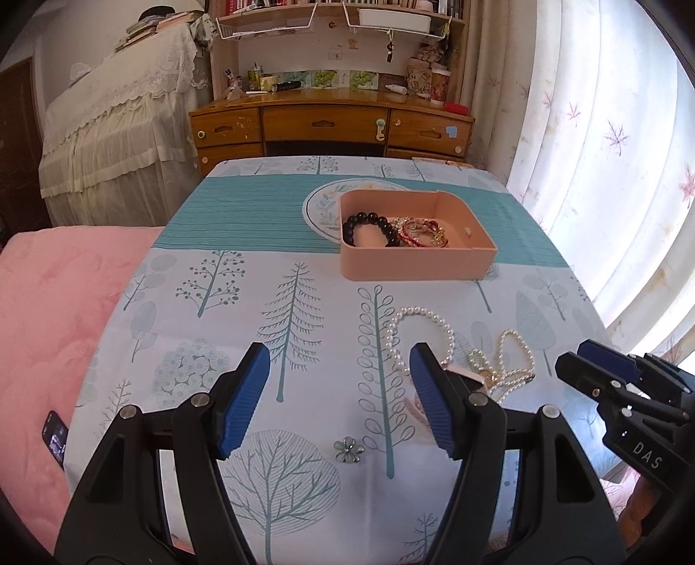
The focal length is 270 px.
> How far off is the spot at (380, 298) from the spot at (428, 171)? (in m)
0.383 meters
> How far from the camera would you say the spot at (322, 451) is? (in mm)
168 millimeters
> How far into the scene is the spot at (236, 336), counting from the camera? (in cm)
23.9 centimeters
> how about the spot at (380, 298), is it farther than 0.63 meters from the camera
No
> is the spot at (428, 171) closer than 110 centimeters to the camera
Yes
